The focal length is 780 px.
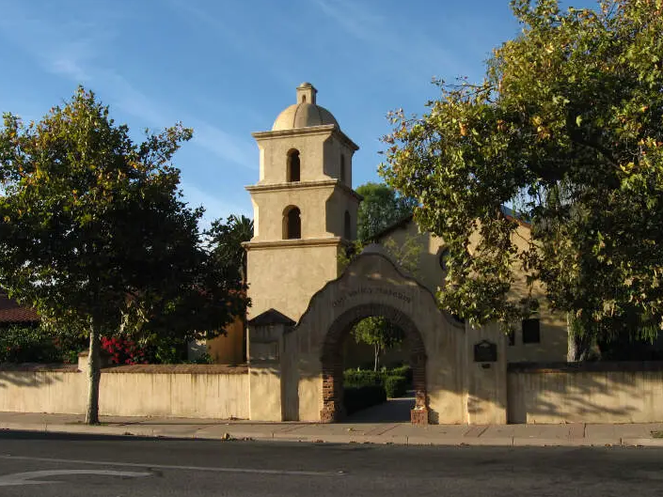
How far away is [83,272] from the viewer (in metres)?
19.9

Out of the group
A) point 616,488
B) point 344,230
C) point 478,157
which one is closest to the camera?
point 616,488

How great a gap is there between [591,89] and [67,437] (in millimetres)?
13022

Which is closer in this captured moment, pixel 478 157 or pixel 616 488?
pixel 616 488

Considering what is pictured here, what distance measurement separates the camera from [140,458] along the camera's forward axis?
41.6ft

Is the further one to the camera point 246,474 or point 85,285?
point 85,285

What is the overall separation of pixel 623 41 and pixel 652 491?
28.5ft

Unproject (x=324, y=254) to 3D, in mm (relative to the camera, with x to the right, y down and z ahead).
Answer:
(-273, 237, 32826)

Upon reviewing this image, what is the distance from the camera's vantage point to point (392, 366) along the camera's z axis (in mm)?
39828

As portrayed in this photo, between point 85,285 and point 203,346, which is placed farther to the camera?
point 203,346

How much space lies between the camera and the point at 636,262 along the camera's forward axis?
536 inches

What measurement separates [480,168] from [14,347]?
18998 millimetres

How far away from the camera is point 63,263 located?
19763mm

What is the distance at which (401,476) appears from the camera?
10621 mm

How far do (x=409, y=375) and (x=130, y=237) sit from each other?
62.0 ft

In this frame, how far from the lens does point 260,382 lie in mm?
20379

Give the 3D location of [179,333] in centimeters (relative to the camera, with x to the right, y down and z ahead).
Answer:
(-404, 225, 2085)

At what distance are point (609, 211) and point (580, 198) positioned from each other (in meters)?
1.27

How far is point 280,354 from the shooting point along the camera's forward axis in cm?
2026

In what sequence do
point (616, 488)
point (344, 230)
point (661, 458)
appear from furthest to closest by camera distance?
1. point (344, 230)
2. point (661, 458)
3. point (616, 488)

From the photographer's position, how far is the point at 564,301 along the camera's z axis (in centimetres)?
1583

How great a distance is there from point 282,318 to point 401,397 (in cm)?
1078

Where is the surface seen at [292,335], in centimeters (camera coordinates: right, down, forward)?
(-100, 227, 2032)
